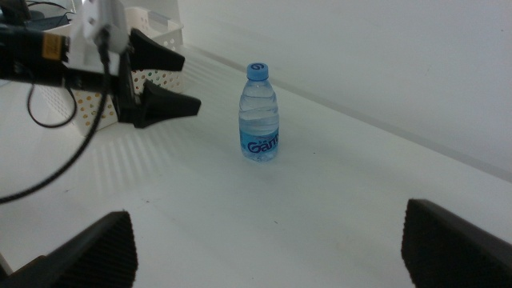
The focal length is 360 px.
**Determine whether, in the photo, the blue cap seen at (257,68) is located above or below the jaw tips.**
In the photo, the blue cap seen at (257,68) is above the jaw tips.

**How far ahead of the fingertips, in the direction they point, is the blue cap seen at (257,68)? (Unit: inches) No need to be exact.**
Around 17 inches forward.

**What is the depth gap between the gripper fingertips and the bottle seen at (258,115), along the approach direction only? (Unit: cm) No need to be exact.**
The bottle seen at (258,115): 44 centimeters.

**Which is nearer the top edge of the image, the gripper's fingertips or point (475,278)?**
The gripper's fingertips are closer to the top edge than point (475,278).

